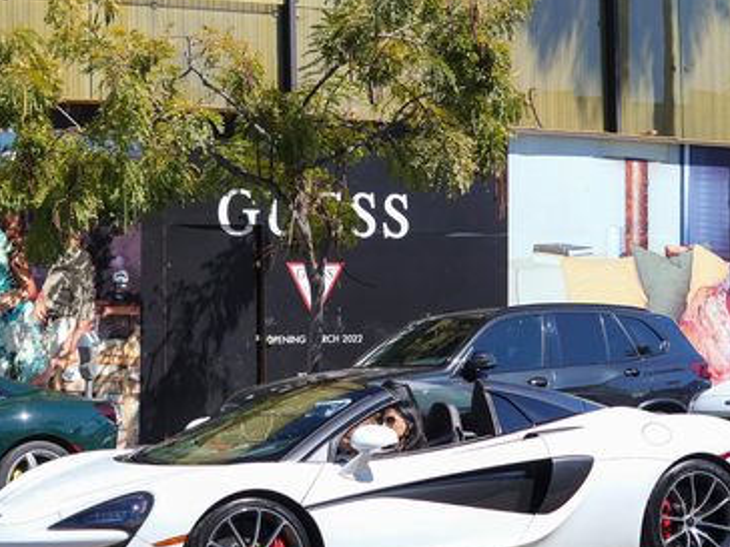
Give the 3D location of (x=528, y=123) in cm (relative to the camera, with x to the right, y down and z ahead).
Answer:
(246, -227, 1935)

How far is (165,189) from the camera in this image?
13533 mm

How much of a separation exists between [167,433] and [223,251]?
8.26 feet

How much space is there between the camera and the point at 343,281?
17672 millimetres

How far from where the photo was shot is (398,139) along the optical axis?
547 inches

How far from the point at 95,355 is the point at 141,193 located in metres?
3.68

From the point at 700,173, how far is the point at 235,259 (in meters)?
8.11

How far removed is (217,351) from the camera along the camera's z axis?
1692cm

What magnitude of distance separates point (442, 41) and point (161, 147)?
121 inches

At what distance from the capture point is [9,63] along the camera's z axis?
13.6 metres

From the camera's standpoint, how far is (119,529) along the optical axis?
5.94 m

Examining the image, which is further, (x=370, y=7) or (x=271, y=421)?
(x=370, y=7)

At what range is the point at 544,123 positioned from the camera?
19.5 metres

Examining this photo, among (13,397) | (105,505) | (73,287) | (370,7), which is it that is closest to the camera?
(105,505)

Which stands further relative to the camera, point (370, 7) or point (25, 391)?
point (370, 7)

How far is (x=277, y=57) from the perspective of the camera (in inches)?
702

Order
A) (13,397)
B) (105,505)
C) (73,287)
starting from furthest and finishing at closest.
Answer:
(73,287) → (13,397) → (105,505)

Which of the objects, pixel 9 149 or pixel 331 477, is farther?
pixel 9 149

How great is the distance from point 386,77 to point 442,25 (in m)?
0.77

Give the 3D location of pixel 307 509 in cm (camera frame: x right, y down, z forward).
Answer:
(-28, 117, 630)

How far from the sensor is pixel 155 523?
235 inches

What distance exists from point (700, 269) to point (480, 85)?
28.6 ft

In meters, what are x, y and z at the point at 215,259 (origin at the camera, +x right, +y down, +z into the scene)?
(-1.98, -0.19, 16.90)
